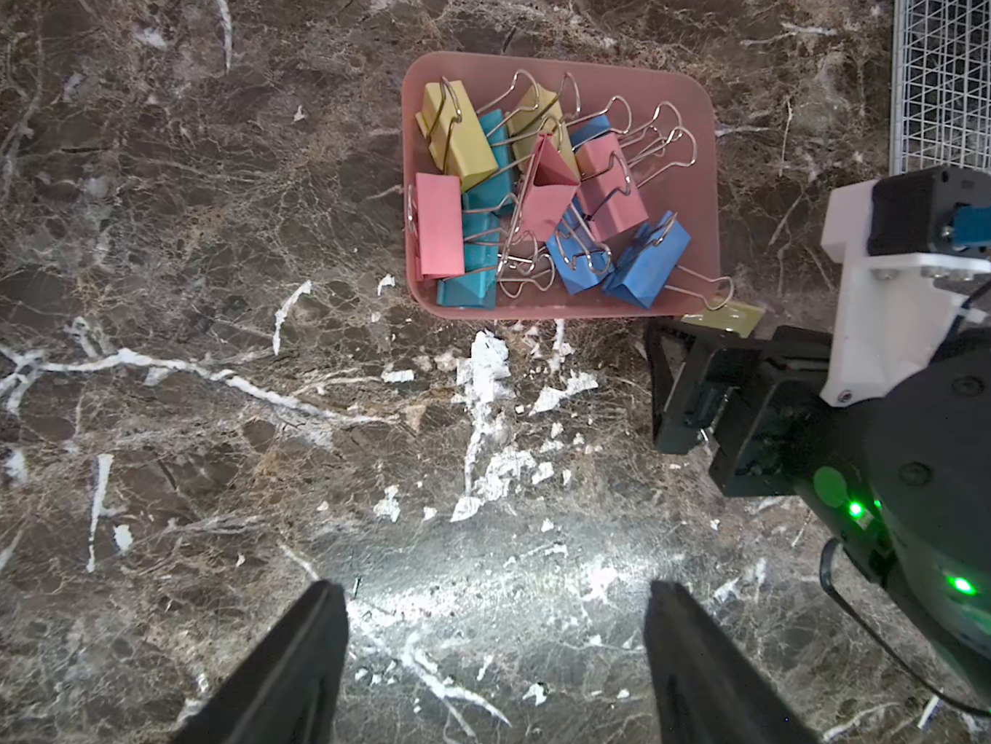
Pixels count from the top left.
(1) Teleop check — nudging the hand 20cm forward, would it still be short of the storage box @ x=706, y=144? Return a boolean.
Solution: True
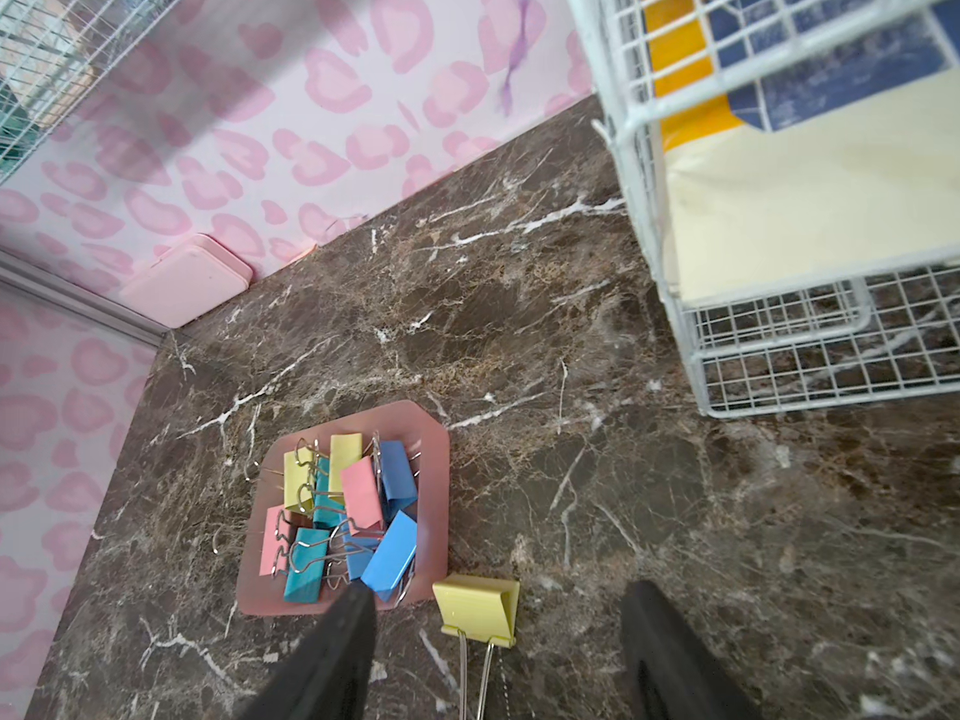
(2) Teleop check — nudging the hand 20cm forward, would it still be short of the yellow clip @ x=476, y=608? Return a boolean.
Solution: False
